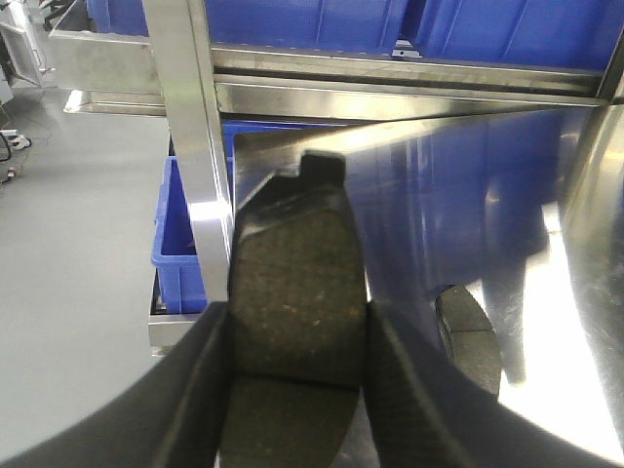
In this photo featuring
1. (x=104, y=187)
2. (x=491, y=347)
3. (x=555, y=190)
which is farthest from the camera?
(x=104, y=187)

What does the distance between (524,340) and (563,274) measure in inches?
3.67

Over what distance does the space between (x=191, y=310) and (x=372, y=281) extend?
58.2cm

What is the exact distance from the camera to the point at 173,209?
3.310 feet

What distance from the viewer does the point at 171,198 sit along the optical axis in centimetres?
100.8

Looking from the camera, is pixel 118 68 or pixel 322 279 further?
pixel 118 68

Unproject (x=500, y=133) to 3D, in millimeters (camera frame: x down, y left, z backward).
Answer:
(-105, -263, -635)

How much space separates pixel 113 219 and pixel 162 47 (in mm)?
1282

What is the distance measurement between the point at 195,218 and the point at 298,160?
20.6 cm

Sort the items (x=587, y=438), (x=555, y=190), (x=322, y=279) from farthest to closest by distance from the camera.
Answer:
(x=555, y=190) > (x=587, y=438) > (x=322, y=279)

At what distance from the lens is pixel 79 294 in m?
1.45

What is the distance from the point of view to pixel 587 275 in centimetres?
43.3

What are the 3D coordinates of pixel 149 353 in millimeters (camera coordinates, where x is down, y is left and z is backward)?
(379, 407, -1304)

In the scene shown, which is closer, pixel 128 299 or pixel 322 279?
pixel 322 279

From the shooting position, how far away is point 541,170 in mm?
568

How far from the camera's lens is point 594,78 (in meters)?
0.72

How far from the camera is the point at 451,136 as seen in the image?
63.0cm

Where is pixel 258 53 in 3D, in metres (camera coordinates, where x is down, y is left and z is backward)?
(-0.208, 0.054, -0.626)

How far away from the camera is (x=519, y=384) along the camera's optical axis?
1.149 ft

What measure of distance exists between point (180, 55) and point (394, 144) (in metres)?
0.28

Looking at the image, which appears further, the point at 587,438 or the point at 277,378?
the point at 587,438

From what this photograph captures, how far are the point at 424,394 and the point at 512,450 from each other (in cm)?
1.6

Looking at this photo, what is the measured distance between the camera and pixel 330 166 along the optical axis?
0.366 feet
